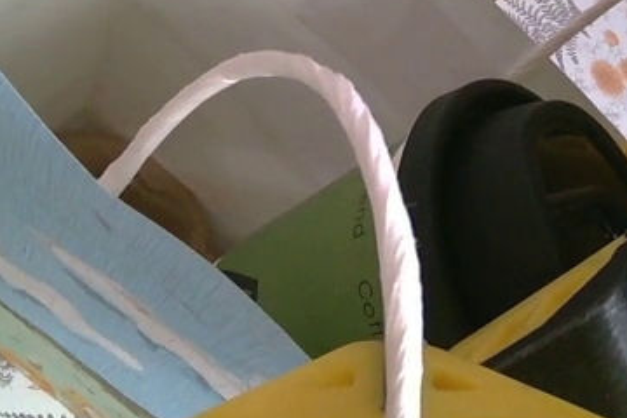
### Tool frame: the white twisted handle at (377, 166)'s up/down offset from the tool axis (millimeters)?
up 37

